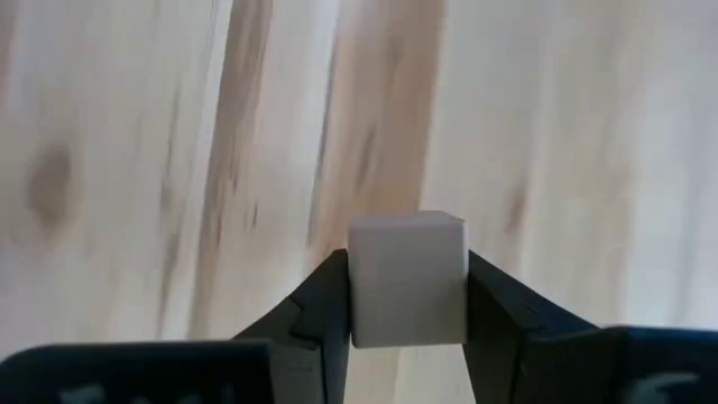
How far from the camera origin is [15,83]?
146 millimetres

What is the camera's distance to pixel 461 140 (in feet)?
0.487

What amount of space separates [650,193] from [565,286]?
5.2 centimetres

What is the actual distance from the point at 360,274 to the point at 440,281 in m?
0.019

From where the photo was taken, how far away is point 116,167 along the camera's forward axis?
146 millimetres

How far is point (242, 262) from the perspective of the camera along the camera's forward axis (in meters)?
0.147

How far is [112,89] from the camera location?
14.6cm

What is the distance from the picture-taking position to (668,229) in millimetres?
149

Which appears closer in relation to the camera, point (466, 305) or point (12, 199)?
point (466, 305)

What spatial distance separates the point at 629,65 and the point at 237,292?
0.612 feet

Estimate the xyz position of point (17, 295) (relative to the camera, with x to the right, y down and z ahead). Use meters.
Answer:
(-0.140, 0.037, 0.145)

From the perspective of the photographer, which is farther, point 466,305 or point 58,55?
point 58,55

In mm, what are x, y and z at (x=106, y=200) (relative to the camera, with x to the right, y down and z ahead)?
(-105, -1, 146)

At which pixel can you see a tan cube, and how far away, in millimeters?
[406, 278], 86 millimeters

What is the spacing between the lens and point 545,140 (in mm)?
149

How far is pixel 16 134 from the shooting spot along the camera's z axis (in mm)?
145

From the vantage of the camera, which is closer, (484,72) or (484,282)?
(484,282)

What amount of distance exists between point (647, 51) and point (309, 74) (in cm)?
14.1
